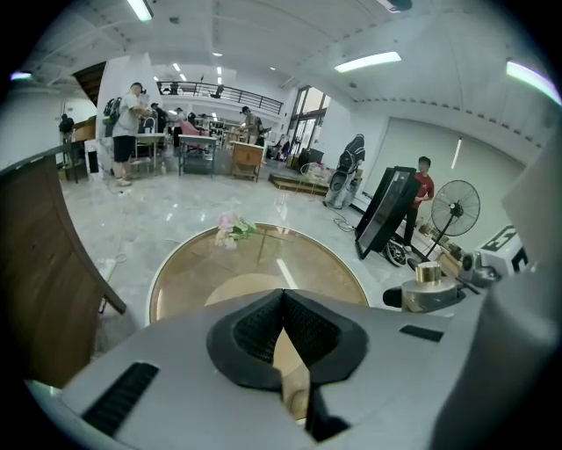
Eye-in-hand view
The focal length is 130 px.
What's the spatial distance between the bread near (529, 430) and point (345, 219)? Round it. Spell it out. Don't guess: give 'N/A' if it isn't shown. N/A
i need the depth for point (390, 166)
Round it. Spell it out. eight feet
